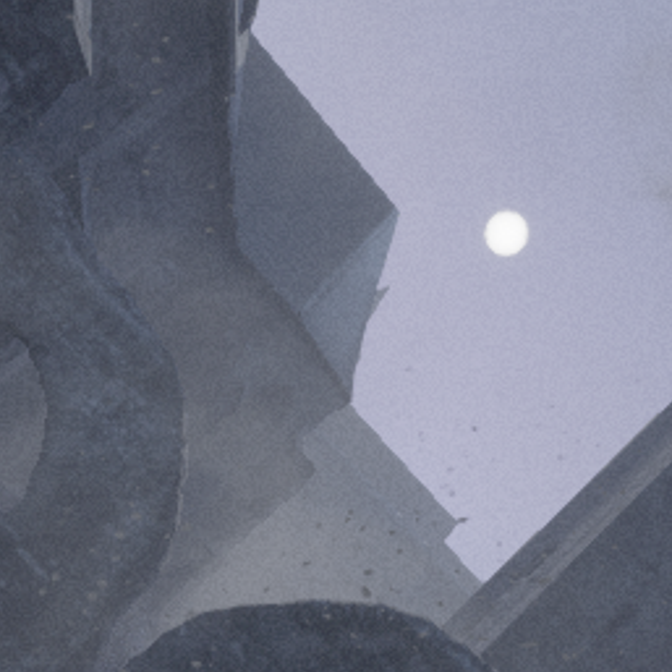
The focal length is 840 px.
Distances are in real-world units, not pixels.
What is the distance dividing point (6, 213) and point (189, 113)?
4745 millimetres

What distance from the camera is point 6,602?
858 cm

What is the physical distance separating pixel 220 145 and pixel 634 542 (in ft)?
32.0

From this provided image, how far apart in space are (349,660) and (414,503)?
149ft

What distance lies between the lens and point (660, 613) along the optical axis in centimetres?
1397

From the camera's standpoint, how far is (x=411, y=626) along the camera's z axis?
768 cm

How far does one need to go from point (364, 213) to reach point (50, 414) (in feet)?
51.0

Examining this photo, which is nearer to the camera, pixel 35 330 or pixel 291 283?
pixel 35 330

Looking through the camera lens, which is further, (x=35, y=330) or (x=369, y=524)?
(x=369, y=524)

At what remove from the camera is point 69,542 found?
8.77 metres

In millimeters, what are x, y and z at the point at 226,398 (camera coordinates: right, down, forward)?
(-2300, 1530, 18768)

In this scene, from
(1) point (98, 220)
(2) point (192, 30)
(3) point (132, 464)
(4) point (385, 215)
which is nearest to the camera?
(3) point (132, 464)

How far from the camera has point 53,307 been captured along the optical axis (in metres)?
9.55

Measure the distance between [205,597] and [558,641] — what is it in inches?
841

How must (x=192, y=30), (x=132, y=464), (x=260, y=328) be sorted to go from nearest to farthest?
(x=132, y=464)
(x=192, y=30)
(x=260, y=328)

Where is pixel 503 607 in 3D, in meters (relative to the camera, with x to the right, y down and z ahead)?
(3.13, 5.07, 14.69)

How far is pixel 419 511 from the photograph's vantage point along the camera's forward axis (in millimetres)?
51942

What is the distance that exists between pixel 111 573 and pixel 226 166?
8.47 m

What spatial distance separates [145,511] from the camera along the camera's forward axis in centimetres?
894

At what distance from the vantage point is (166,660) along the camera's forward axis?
24.6 feet

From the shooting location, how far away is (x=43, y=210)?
990 cm

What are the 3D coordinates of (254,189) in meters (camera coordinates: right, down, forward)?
(-1.79, -3.21, 21.91)
